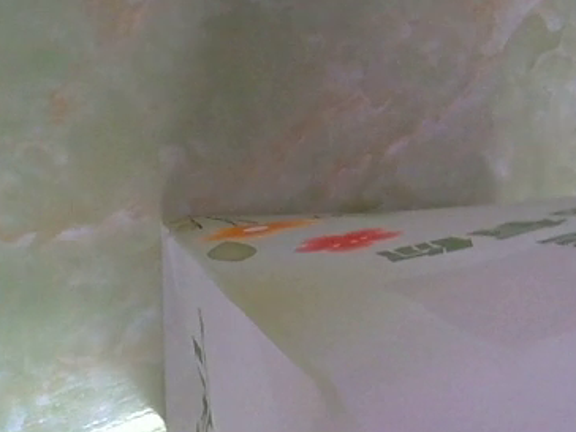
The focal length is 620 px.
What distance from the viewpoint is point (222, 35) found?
1.009 ft

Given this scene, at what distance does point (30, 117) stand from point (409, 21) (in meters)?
0.202

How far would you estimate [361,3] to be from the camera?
1.097ft

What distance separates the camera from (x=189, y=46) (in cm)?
30.2

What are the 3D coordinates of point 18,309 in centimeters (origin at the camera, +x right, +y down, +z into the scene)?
(-12.4, 4.3, 28.4)

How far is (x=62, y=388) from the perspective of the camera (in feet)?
0.968

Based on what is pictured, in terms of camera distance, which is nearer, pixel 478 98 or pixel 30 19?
pixel 30 19

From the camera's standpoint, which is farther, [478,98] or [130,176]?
[478,98]

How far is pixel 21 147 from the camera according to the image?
27.8 centimetres

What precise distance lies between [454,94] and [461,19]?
41 mm

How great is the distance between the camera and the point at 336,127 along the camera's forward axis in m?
0.337

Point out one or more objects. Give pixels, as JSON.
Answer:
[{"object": "white bag", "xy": [502, 345]}]

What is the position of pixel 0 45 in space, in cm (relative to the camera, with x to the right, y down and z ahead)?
(-12.2, -7.2, 27.1)

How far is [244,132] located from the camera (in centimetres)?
31.7

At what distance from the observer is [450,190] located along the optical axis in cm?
37.0

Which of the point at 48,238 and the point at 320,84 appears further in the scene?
the point at 320,84

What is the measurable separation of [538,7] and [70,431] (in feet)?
1.164
